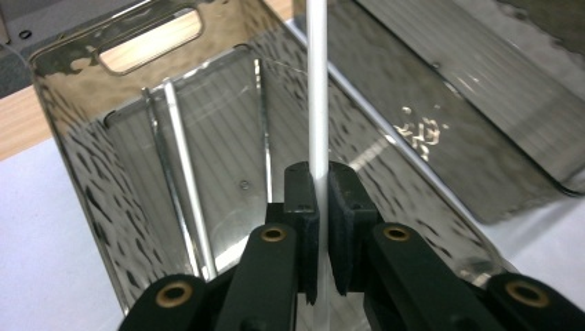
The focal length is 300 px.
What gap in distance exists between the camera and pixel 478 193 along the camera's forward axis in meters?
0.198

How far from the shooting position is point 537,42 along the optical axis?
258 mm

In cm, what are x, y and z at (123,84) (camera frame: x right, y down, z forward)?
(-14.4, -6.9, 25.4)

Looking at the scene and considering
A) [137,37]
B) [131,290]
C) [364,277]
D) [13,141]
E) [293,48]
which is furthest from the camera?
[13,141]

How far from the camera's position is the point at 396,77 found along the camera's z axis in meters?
0.208

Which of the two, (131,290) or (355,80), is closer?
(131,290)

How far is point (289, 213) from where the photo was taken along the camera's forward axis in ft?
0.253

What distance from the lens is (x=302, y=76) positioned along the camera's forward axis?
215 millimetres

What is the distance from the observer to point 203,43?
264 millimetres

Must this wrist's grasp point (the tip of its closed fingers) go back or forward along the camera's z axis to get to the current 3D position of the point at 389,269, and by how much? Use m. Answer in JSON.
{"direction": "back", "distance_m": 0.054}

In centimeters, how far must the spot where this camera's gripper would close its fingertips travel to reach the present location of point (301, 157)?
12.6

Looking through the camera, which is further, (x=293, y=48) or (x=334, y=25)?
(x=334, y=25)

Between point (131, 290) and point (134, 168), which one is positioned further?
point (134, 168)

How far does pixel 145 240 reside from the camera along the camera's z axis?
19.8cm

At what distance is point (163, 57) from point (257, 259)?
0.244 meters

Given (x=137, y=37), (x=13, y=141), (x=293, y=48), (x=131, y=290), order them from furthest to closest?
1. (x=13, y=141)
2. (x=137, y=37)
3. (x=293, y=48)
4. (x=131, y=290)

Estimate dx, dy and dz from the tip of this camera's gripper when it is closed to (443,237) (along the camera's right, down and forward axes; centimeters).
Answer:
(7.4, 3.2, 5.1)

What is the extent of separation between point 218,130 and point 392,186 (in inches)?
5.79

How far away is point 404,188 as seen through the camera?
173mm

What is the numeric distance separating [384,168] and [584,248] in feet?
0.517

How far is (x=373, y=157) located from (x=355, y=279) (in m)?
0.120

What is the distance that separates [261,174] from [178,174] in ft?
0.217

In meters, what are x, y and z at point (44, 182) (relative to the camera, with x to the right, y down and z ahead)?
(-0.201, 0.014, 0.241)

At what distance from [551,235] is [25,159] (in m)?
0.414

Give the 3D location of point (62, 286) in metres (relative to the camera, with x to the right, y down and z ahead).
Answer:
(-0.161, 0.084, 0.208)

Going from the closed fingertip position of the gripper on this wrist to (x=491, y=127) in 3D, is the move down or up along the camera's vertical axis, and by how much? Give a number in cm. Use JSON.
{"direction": "up", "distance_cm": 2.8}

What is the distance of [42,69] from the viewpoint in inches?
7.97
